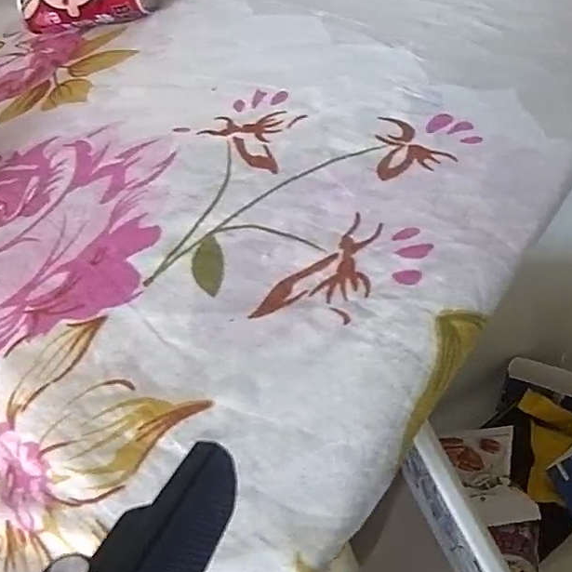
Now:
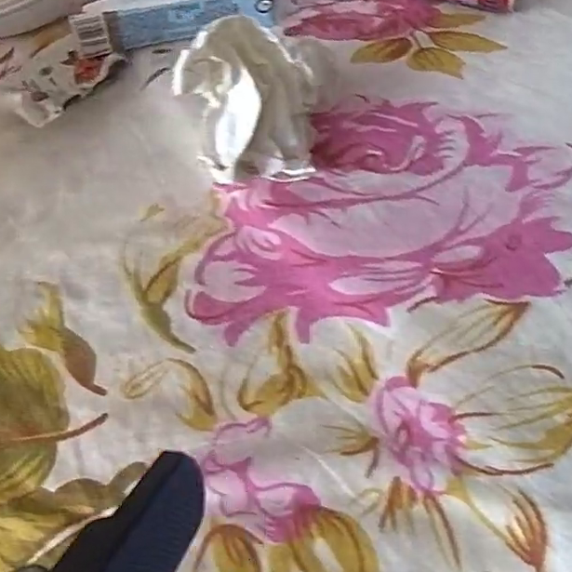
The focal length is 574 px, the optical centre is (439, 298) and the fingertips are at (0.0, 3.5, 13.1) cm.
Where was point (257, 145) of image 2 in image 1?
out of view
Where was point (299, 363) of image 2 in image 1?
out of view
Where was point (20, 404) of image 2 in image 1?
out of view
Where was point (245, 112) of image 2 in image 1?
out of view
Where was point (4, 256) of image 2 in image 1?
out of view
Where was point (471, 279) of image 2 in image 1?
[56, 308]
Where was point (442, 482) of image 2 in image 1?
[39, 520]
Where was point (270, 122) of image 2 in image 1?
out of view
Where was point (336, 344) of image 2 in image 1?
out of view
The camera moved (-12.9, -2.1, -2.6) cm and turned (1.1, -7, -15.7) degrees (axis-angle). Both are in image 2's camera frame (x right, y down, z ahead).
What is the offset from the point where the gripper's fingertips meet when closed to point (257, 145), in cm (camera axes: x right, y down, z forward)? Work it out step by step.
Match in image 1: out of view, so can't triangulate
Depth: about 20.9 cm
Right of the camera: about -7.0 cm
Down from the camera: about -5.9 cm
Offset = (right, down, depth) - fingertips = (-7.0, -5.9, 20.9) - (0.0, 3.5, 13.1) = (-7.0, -9.4, 7.8) cm
Would closing now pinch that exact spot? no
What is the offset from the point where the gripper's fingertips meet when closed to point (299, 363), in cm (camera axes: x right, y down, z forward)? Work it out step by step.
Match in image 1: out of view, so can't triangulate
Depth: about 20.2 cm
Right of the camera: about -5.1 cm
Down from the camera: about 2.3 cm
Offset = (right, down, depth) - fingertips = (-5.1, 2.3, 20.2) - (0.0, 3.5, 13.1) = (-5.1, -1.2, 7.1) cm
Would closing now pinch that exact spot? no
